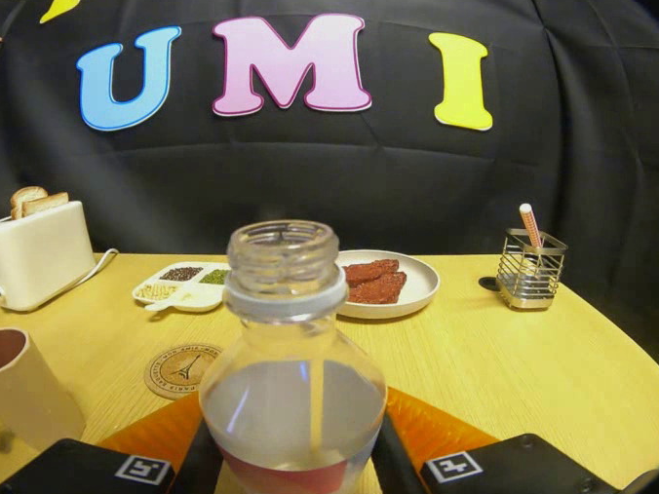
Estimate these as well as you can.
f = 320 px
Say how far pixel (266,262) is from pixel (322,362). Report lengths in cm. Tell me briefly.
Pixel (266,262) and pixel (322,362) sit about 4.1cm from each other.
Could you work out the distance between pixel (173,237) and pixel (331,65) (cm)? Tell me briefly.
distance from pixel (173,237) to pixel (331,65) is roughly 57.6cm
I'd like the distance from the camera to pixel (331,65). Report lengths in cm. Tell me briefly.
From where the picture was taken, pixel (331,65) is about 59.5cm away.
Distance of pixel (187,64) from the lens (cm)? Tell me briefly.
The camera is separated from pixel (187,64) by 57.1cm.
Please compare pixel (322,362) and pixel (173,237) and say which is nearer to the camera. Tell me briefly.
In the depth comparison of pixel (322,362) and pixel (173,237), the closer one is pixel (322,362).
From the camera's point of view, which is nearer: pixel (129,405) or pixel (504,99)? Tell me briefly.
Of pixel (129,405) and pixel (504,99), the one in front from the camera's view is pixel (129,405).
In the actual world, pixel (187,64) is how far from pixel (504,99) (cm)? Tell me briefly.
The direct distance between pixel (187,64) and pixel (504,99) works out to 76.5cm.
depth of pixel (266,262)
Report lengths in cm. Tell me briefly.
From the lens, pixel (266,262) is about 7.3cm away.
